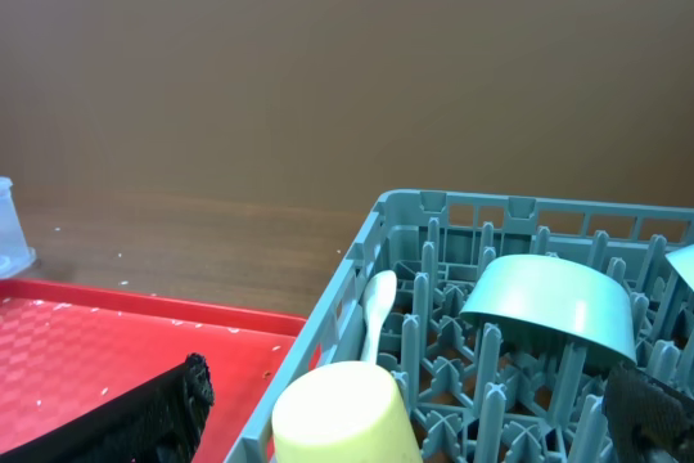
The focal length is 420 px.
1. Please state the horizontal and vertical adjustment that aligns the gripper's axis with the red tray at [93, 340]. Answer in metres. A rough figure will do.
You'd move 0.29 m left and 0.18 m down.
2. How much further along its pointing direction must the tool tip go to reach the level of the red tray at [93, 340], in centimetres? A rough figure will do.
About 23 cm.
